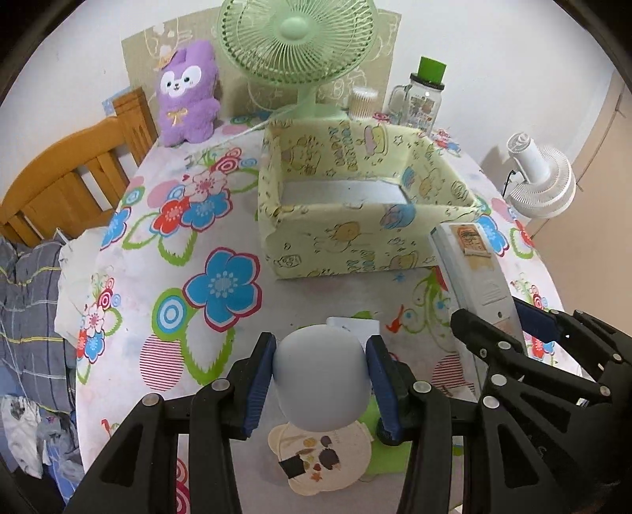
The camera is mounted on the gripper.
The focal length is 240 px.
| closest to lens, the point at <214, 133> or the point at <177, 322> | The point at <177, 322>. |
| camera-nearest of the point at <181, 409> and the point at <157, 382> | The point at <181, 409>. |
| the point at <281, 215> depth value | 155 millimetres. |
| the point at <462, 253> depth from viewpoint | 135 millimetres. |
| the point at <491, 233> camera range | 303 millimetres. |
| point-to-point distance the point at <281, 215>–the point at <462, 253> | 121 millimetres. |
